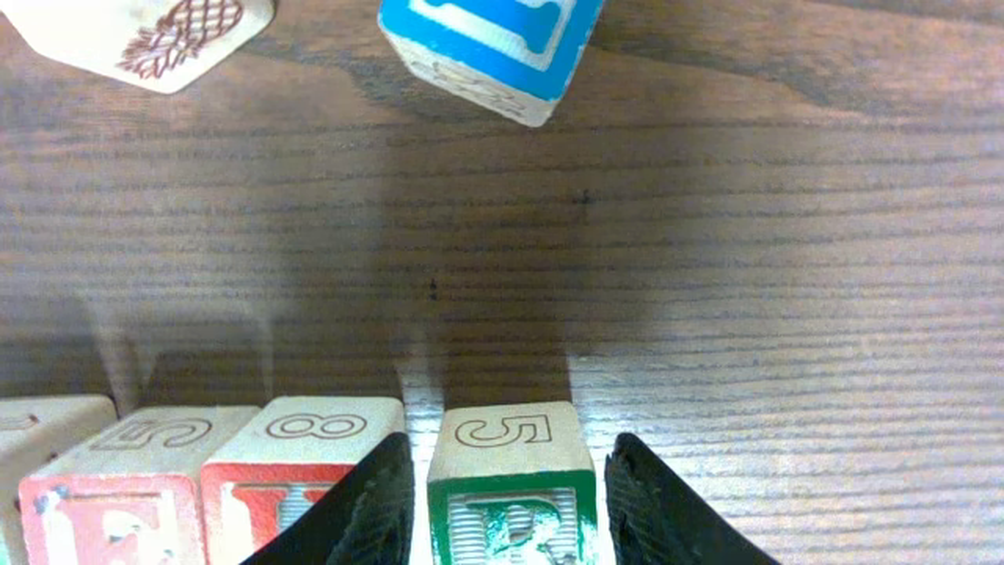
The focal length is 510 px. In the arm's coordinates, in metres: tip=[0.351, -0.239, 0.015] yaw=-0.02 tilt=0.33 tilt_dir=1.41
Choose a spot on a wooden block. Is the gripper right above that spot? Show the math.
Wooden block: at (110, 501)
Spot straight below the gripper: (500, 463)
Error right in the image ≈ -0.068 m
Error up in the image ≈ -0.003 m
Image right, in the arm's axes = (cos(yaw), sin(yaw)) = (cos(-0.02), sin(-0.02)) = (1.000, -0.020)
Image up, in the arm's axes = (-sin(yaw), cos(yaw)) = (0.020, 1.000)
Move = error right × image right + error up × image up = -0.068 × (1.000, -0.020) + (-0.003) × (0.020, 1.000) = (-0.068, -0.002) m
Target = tip + move = (0.351, -0.239) + (-0.068, -0.002) = (0.283, -0.241) m
Distance to move = √((-0.068)² + (-0.002)²) = 0.068 m
Lined up (within 0.02 m)? 0.068 ≥ 0.02, so no
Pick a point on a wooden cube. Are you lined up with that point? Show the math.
Wooden cube: at (496, 49)
Spot straight below the gripper: (500, 463)
Error right in the image ≈ -0.002 m
Error up in the image ≈ 0.071 m
Image right, in the arm's axes = (cos(yaw), sin(yaw)) = (cos(-0.02), sin(-0.02)) = (1.000, -0.020)
Image up, in the arm's axes = (-sin(yaw), cos(yaw)) = (0.020, 1.000)
Move = error right × image right + error up × image up = -0.002 × (1.000, -0.020) + 0.071 × (0.020, 1.000) = (-0.001, 0.071) m
Target = tip + move = (0.351, -0.239) + (-0.001, 0.071) = (0.350, -0.168) m
Distance to move = √((-0.001)² + 0.071²) = 0.071 m
Lined up (within 0.02 m)? 0.071 ≥ 0.02, so no
